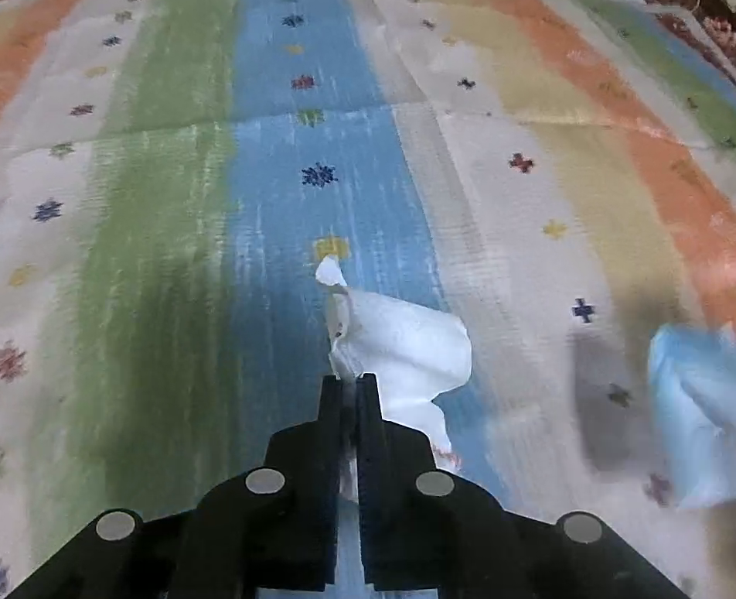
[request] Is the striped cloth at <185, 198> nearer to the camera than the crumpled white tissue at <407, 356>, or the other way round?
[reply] The crumpled white tissue is in front.
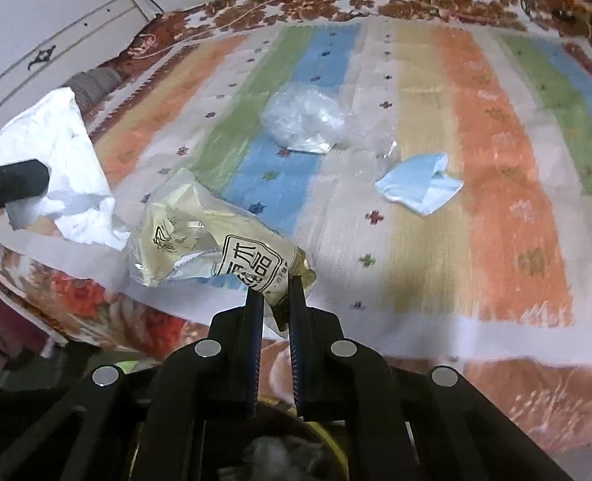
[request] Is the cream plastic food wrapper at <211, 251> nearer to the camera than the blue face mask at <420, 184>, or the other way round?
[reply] The cream plastic food wrapper is in front.
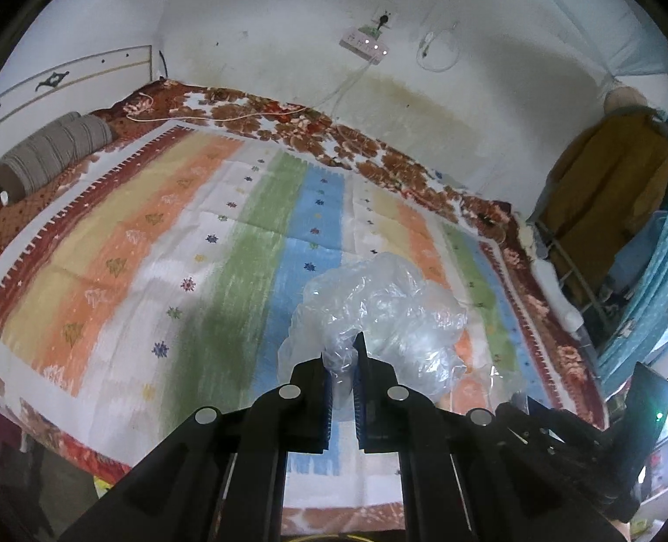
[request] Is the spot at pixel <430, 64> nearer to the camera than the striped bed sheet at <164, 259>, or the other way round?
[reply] The striped bed sheet at <164, 259> is in front.
